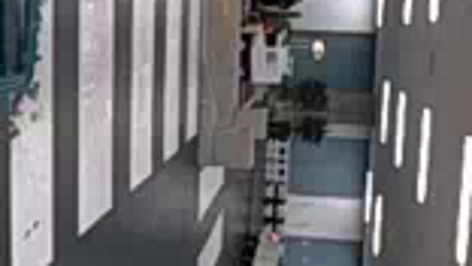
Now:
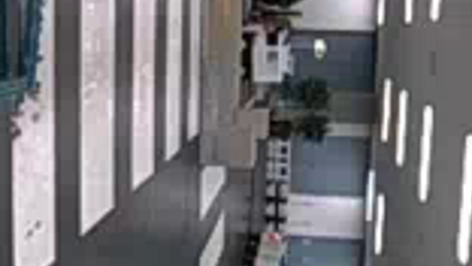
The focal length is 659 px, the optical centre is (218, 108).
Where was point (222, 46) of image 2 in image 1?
[220, 47]
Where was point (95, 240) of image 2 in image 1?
[93, 240]
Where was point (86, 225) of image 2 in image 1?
[84, 225]
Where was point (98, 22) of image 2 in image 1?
[97, 22]
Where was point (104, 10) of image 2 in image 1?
[103, 10]
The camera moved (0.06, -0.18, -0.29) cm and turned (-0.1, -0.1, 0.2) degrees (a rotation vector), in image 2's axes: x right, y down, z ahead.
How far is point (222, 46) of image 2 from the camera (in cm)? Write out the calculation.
In image 1: (220, 47)
Lens distortion: small
Corrected for the turn = (220, 47) rotated by (0.1, 0.1, -0.2) degrees = (221, 46)
Parallax in x = 221 − 222 = -1 px, too small to triangulate
Depth by eye ≈ 713.3 cm
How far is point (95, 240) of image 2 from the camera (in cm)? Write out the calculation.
In image 1: (93, 240)
Lens distortion: small
Corrected for the turn = (93, 240) rotated by (0.1, 0.1, -0.2) degrees = (95, 239)
Parallax in y = 239 − 240 = -1 px, too small to triangulate
Depth by eye ≈ 349.3 cm
